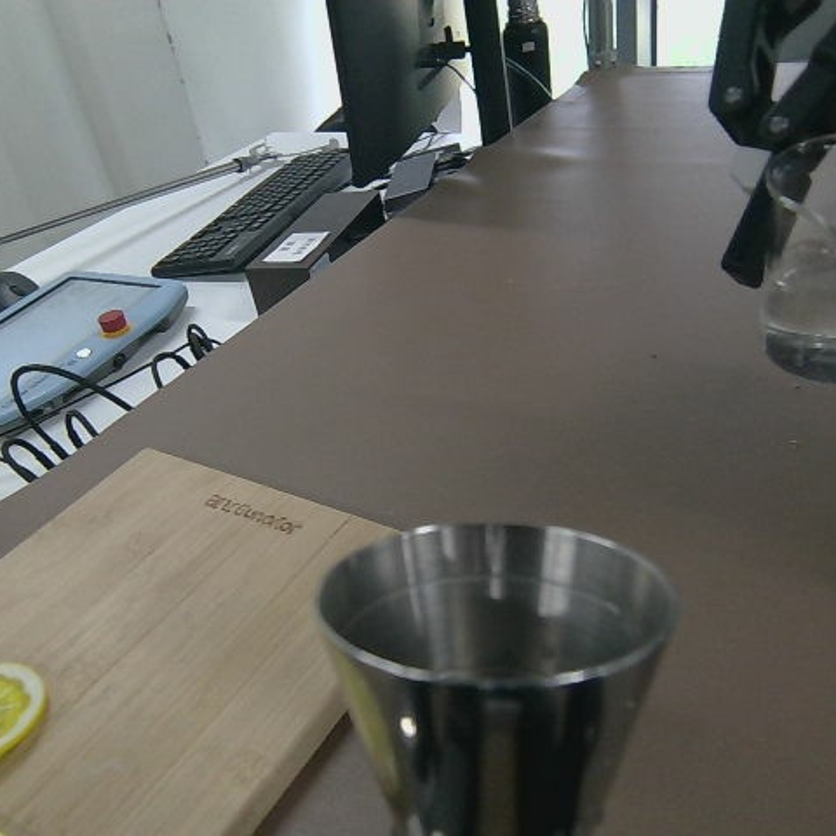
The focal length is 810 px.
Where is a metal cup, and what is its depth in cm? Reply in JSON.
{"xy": [495, 648], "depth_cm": 15.6}
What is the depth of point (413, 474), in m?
0.498
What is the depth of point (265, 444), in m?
0.547
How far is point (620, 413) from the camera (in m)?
0.515
